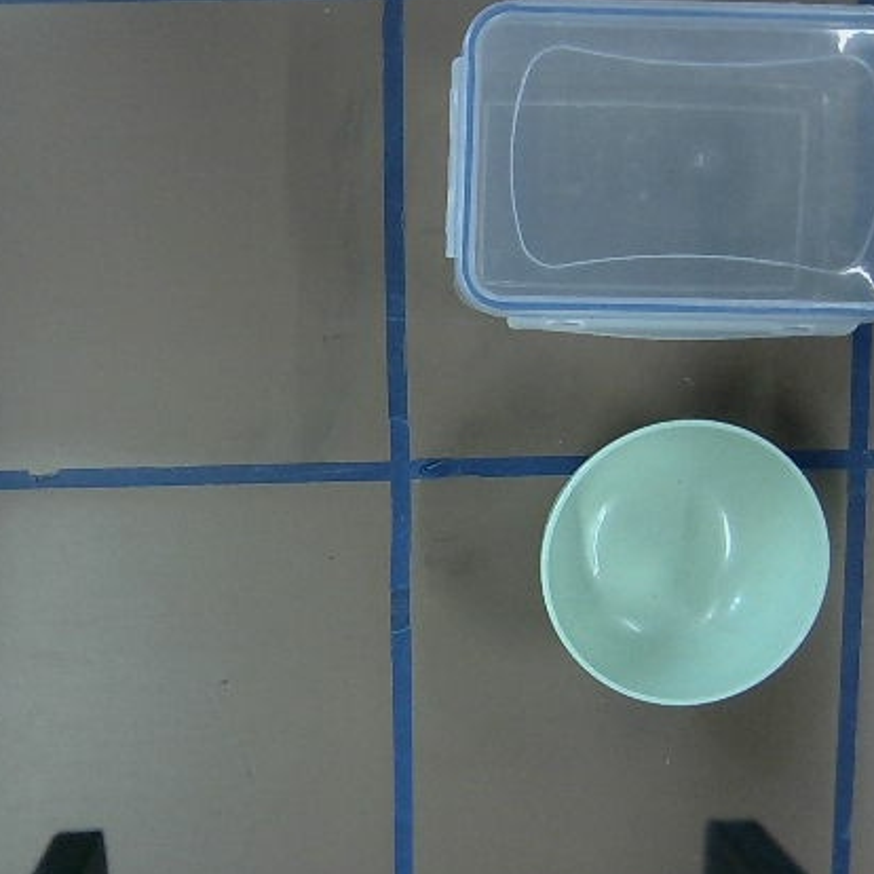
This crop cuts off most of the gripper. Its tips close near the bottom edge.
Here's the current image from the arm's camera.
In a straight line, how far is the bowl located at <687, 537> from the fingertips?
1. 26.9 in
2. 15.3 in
2
